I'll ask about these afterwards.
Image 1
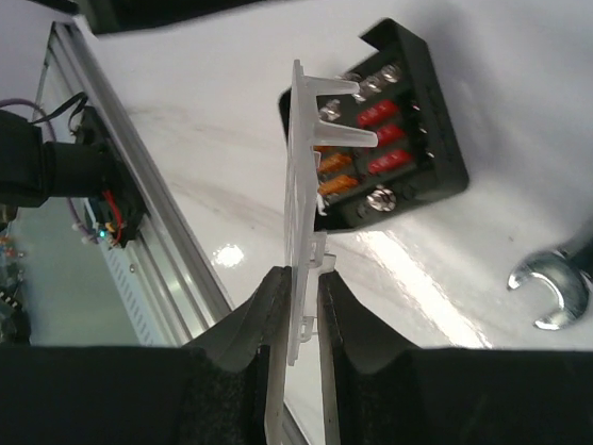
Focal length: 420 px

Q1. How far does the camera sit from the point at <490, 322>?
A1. 19.7 cm

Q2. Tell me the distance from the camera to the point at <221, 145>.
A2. 35.1 cm

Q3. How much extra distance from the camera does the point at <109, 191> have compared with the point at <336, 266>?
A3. 22.2 cm

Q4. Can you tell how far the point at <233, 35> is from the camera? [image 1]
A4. 33.6 cm

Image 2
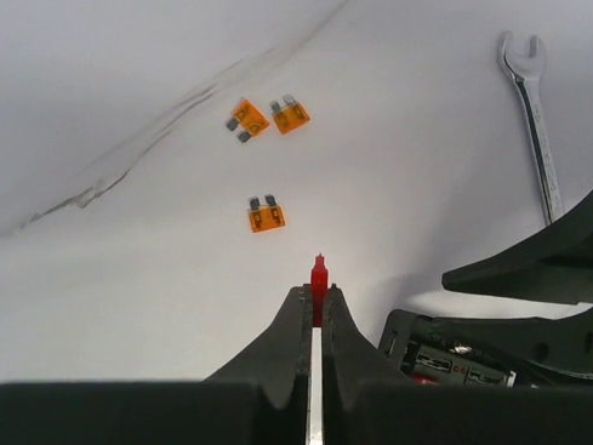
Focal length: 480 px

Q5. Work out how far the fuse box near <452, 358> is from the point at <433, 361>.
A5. 1.2 cm

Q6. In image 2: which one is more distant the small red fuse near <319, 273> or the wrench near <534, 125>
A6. the wrench

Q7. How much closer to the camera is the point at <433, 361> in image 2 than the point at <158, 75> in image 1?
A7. 16.7 cm

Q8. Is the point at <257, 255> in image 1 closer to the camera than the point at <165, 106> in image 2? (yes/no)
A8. no

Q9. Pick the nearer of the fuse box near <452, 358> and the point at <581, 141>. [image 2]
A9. the fuse box near <452, 358>

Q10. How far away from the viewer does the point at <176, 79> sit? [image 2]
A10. 26.5 cm

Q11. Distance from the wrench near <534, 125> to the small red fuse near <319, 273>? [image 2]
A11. 23.9 cm

